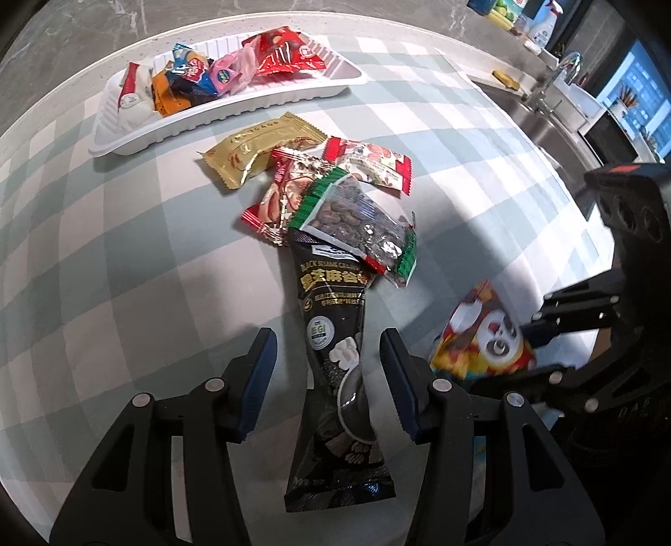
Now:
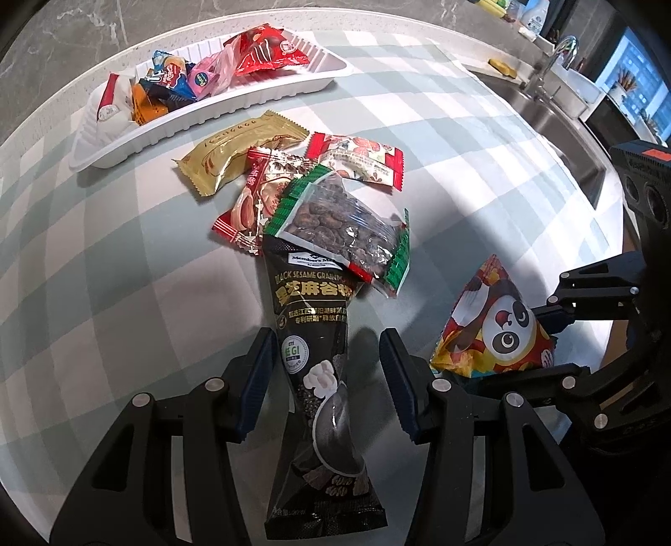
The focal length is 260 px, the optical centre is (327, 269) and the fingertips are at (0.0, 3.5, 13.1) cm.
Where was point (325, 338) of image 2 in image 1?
[347, 319]
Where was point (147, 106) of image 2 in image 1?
[169, 98]
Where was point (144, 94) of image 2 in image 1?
[167, 86]
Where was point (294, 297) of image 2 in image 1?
[319, 283]
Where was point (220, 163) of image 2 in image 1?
[246, 159]
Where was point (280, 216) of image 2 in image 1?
[303, 212]
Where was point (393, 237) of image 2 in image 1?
[403, 236]
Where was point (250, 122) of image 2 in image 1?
[273, 123]
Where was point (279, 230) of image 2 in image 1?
[303, 224]
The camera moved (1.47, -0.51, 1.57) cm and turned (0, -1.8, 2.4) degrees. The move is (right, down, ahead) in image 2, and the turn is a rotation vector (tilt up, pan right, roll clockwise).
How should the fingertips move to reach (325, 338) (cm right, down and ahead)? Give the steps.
Same point in image 1: (347, 319)
Lens distortion: small
With the camera's turn undone = (347, 319) rotated by (0, 1.8, -2.4) degrees = (357, 318)
Disparity in x = 357 - 325 = 32 px
Pixels from centre = 357 - 327 = 30 px
Depth = (focal length × move right - pixels from centre × move ahead) / disparity = (260 × 1.47 - 30 × 1.57) / 32 = (382.2 - 47.1) / 32 = 335.1 / 32 = 10.5 cm
Right of the camera = (x - centre x) × depth / focal length = (325 - 327) × 10.5 / 260 = -0.1 cm
Down from the camera = (y - centre y) × depth / focal length = (338 - 269) × 10.5 / 260 = 2.8 cm
From the fingertips = (right, down, depth) - fingertips = (-0.1, 2.8, 10.5) - (0.0, 3.5, 13.1) = (-0.1, -0.7, -2.6) cm
Would the fingertips close on that exact spot? maybe
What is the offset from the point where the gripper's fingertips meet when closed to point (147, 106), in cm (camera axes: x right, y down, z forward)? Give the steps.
Same point in image 1: (169, 98)
Lens distortion: too large to triangulate
Depth ≈ 15.6 cm
Right of the camera ≈ -16.2 cm
Down from the camera ≈ -14.7 cm
From the fingertips = (right, down, depth) - fingertips = (-16.2, -14.7, 15.6) - (0.0, 3.5, 13.1) = (-16.2, -18.2, 2.5) cm
Would the fingertips close on that exact spot? no
